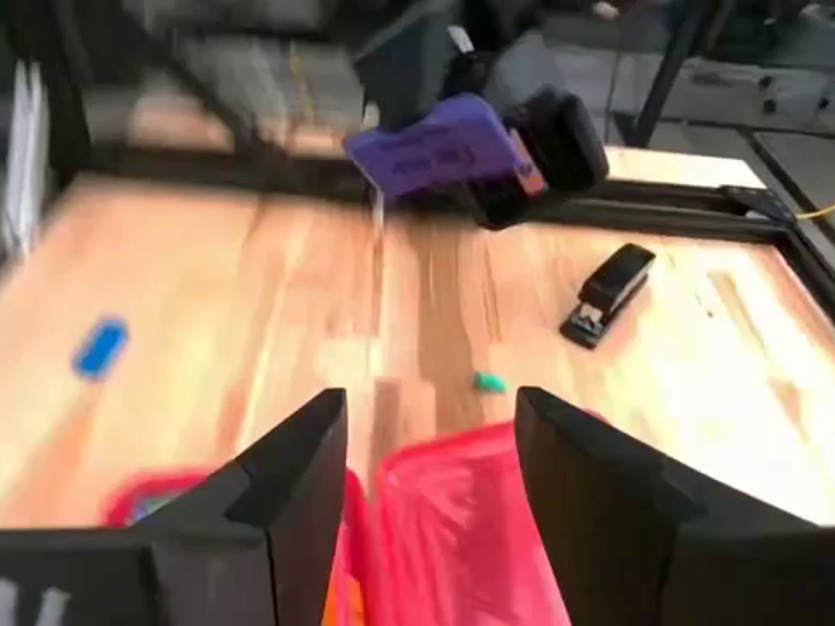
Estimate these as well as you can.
1. Does the TCP fall short of the black stapler at 616,287 after 20 cm along its heading? True or false?
true
2. Do you need to move left to be aligned with the black stapler at 616,287? True or false?
false
